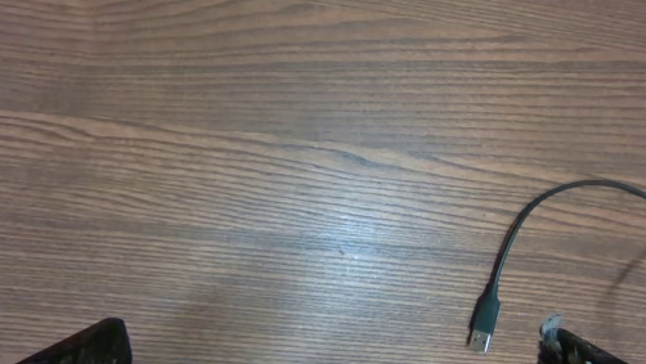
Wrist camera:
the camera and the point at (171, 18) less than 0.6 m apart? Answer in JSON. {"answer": true}
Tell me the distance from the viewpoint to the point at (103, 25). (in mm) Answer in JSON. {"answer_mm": 327}
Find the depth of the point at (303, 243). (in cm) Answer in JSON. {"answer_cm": 29.8}
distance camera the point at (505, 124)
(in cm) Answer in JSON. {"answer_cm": 33.9}
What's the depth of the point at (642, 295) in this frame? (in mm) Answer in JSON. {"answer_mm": 312}
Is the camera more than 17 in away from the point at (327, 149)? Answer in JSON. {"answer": false}
